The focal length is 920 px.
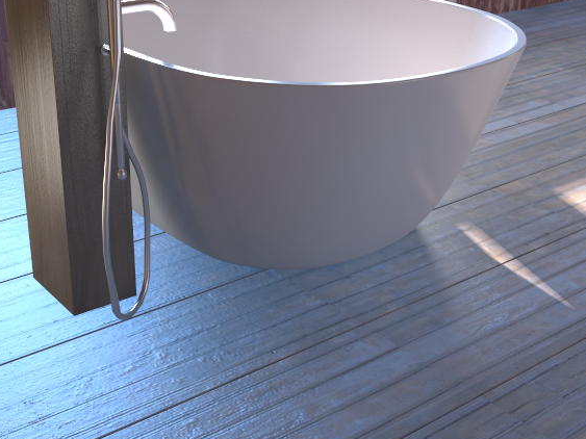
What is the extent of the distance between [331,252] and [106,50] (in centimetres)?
84

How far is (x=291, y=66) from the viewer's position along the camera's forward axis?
3535mm

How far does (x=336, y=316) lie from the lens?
2.47 m

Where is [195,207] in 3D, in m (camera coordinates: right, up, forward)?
(-0.27, 0.03, 2.54)

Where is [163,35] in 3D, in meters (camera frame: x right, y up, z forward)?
(-0.53, 0.76, 3.76)

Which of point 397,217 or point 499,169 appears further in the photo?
point 499,169

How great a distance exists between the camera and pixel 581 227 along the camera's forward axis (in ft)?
9.87

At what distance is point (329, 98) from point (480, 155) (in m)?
1.55

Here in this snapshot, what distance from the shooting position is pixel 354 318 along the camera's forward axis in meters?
2.46

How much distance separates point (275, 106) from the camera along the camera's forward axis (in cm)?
219

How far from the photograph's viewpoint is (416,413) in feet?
6.89

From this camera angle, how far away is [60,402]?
2098mm

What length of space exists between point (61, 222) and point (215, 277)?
1.66 ft

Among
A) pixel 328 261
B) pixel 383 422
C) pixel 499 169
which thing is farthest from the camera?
pixel 499 169

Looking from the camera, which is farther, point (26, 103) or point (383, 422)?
point (26, 103)

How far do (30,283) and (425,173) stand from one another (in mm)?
1144

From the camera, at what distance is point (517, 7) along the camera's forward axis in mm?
5974

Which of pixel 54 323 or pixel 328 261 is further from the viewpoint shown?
pixel 328 261

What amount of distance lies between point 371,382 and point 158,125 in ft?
2.84

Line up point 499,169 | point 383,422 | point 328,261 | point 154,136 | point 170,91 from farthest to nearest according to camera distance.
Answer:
point 499,169, point 328,261, point 154,136, point 170,91, point 383,422

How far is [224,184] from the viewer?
2.40m

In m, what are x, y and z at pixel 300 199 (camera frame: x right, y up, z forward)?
(0.02, 0.05, 2.38)

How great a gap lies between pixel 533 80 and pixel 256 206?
2.54 metres
